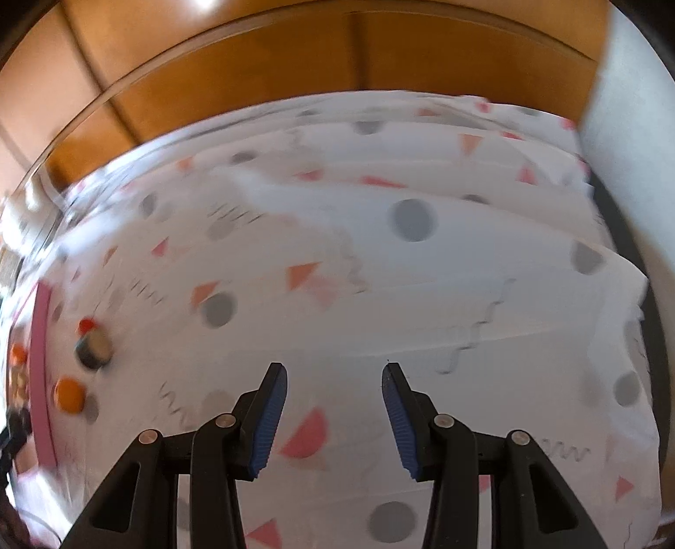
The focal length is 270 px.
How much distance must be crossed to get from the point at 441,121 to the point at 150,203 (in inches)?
14.74

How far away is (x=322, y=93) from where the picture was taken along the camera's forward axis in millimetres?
312

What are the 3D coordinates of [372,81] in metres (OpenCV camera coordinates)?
(0.047, -0.262, 0.292)

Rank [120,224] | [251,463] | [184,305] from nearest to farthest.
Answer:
1. [251,463]
2. [184,305]
3. [120,224]

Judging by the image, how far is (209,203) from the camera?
0.260m

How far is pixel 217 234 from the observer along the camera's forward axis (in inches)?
9.35

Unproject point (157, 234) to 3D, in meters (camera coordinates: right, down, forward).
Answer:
(-0.203, -0.050, 0.254)

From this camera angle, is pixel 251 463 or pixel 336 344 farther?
pixel 336 344

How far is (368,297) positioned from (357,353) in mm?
40

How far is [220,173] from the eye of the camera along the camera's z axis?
26.2 cm

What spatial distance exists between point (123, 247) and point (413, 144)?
1.150 ft

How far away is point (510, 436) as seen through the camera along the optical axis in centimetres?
6.0

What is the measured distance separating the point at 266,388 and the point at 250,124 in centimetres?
33.8

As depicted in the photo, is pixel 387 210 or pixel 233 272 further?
pixel 233 272

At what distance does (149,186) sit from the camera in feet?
0.886

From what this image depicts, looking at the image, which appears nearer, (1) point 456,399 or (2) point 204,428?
(2) point 204,428

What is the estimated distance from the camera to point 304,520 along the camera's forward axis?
115mm

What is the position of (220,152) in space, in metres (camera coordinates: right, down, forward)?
(-0.128, -0.138, 0.258)

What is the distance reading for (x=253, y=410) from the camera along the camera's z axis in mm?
78

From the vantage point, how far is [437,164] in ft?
0.776

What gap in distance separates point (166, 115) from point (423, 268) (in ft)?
1.417

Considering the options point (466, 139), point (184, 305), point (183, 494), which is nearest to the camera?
point (183, 494)

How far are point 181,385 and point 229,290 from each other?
0.284ft
